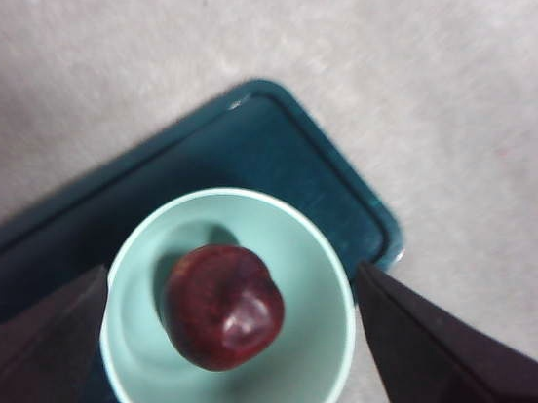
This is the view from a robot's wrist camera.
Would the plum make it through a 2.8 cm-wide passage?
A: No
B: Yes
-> A
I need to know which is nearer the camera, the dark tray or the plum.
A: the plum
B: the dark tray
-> A
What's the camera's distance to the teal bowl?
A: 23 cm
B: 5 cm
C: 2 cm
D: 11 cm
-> A
